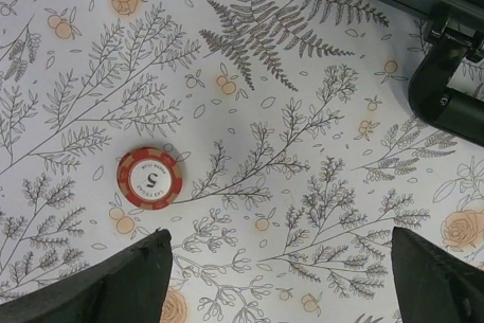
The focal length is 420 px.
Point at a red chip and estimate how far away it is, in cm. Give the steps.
Pixel: (148, 175)
Endpoints: (118, 178), (181, 178)
Size in the image = 181 - 118 = 63 px
Actual size ~ 4.1 cm
Depth = focal length * actual size / size in the image = 420 * 4.1 / 63 = 27.3 cm
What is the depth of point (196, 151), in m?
0.276
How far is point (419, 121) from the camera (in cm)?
27.7
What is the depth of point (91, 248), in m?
0.285
